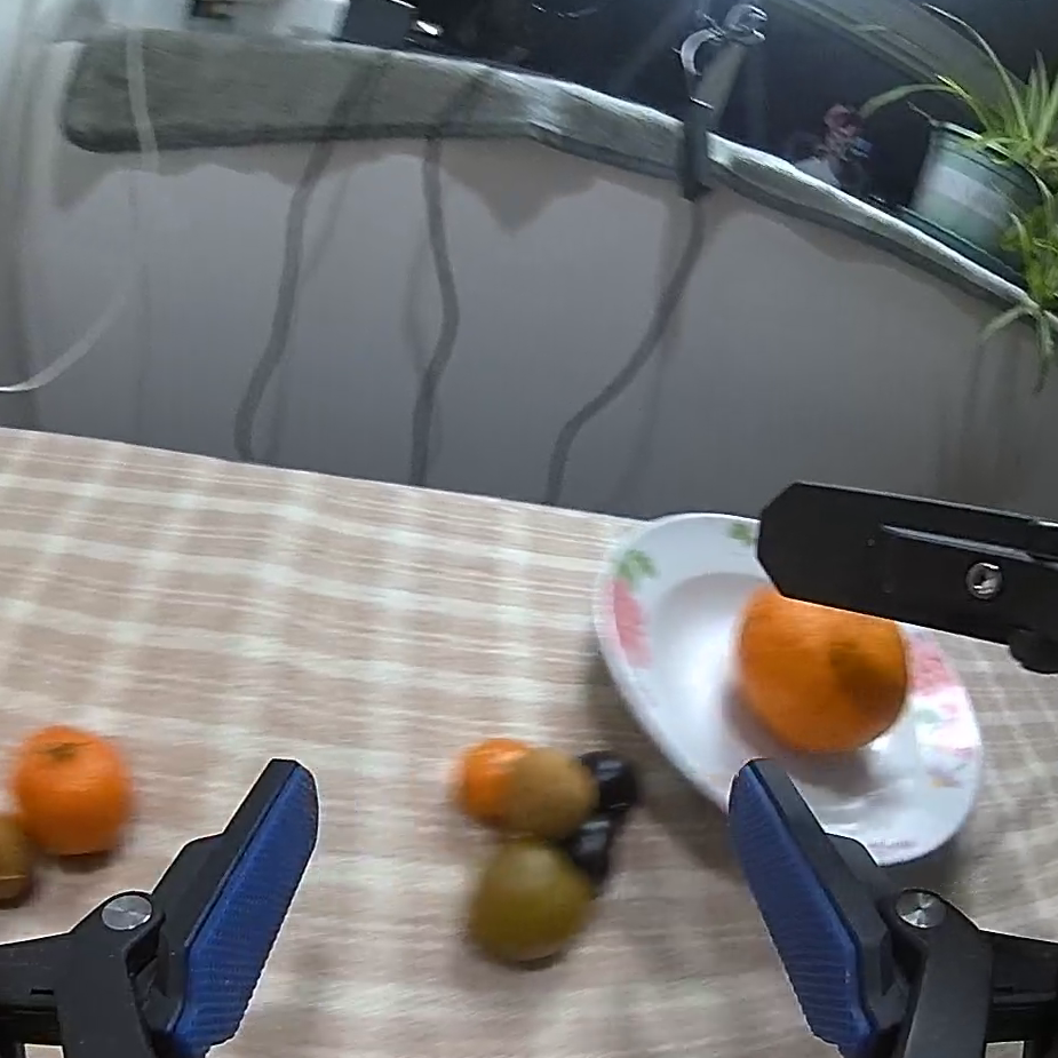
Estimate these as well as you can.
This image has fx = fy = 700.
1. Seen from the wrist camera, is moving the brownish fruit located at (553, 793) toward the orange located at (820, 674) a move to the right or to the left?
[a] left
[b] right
b
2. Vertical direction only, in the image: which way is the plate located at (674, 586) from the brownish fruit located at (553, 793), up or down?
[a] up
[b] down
a
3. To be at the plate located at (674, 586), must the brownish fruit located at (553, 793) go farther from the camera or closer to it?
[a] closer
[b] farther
b
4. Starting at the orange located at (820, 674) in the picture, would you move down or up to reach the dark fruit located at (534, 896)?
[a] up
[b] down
b
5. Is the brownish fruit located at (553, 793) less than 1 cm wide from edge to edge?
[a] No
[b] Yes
a
